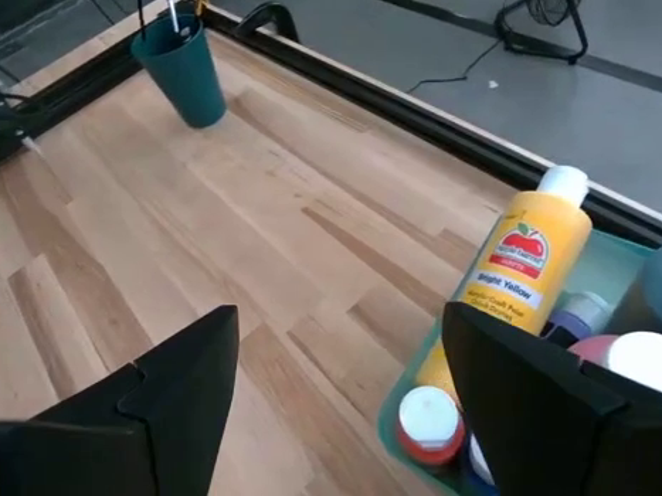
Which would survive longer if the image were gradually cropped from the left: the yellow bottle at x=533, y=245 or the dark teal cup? the yellow bottle
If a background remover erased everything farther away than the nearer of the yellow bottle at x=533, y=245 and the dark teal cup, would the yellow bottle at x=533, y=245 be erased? no
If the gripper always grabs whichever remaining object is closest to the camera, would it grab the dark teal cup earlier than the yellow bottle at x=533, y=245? no
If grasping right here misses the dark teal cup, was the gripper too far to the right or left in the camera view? right
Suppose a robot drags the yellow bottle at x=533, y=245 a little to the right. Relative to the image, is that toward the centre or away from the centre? away from the centre
